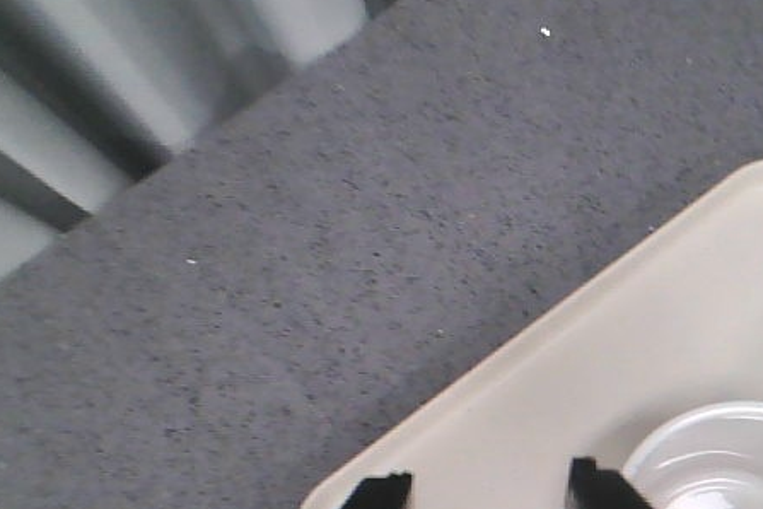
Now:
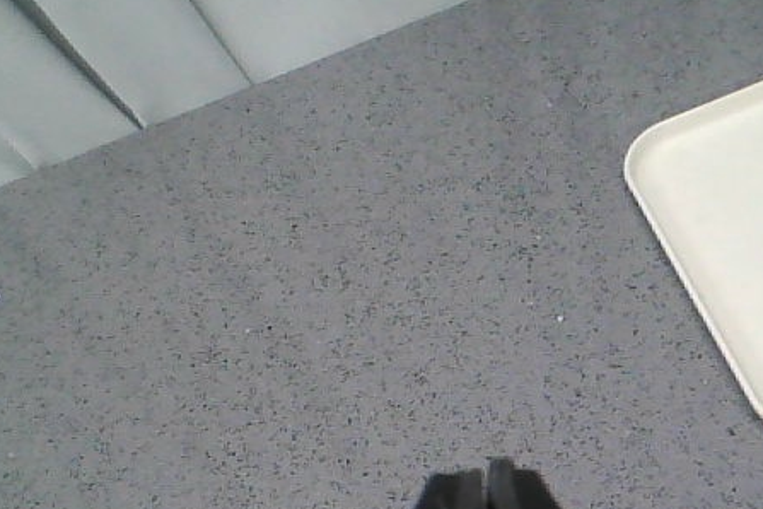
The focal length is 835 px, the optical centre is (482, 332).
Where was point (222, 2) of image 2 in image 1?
out of view
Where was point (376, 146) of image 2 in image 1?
out of view
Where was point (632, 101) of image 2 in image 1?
[281, 424]
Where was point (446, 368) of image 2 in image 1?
out of view
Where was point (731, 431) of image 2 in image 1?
out of view
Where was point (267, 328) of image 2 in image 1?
out of view
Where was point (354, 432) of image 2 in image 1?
out of view
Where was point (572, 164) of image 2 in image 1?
out of view
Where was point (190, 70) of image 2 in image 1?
out of view
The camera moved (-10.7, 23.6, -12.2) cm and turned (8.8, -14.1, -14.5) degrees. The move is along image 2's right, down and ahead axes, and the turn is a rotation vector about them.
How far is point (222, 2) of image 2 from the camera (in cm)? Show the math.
Match in image 1: out of view, so can't triangulate
Estimated depth ~ 58.9 cm
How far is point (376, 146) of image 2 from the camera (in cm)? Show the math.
Match in image 1: out of view, so can't triangulate
Estimated depth ~ 56.4 cm
